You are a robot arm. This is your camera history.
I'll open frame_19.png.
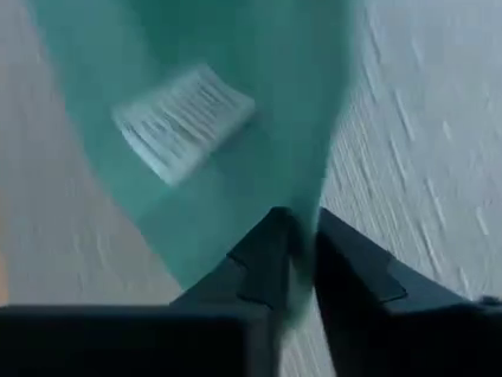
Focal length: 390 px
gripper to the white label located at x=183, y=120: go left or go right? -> left
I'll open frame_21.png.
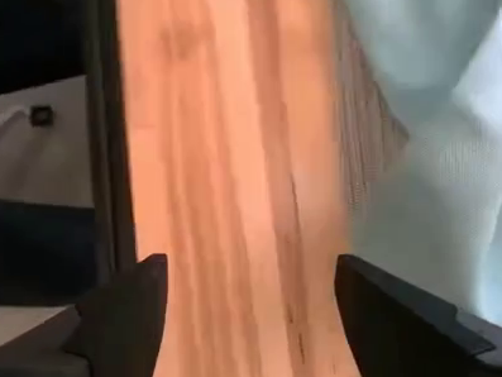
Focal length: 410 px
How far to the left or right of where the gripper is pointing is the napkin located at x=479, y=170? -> right 7.2 cm
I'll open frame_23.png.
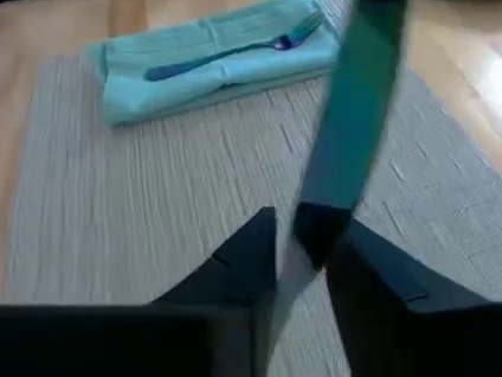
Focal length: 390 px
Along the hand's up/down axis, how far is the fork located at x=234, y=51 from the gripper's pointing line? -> up 2.7 cm
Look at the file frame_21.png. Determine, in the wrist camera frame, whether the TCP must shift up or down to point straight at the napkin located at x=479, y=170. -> up
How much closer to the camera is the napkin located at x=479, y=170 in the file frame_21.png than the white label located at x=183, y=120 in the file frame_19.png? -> 10.2 cm
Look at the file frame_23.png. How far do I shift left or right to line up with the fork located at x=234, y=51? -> left 5.0 cm
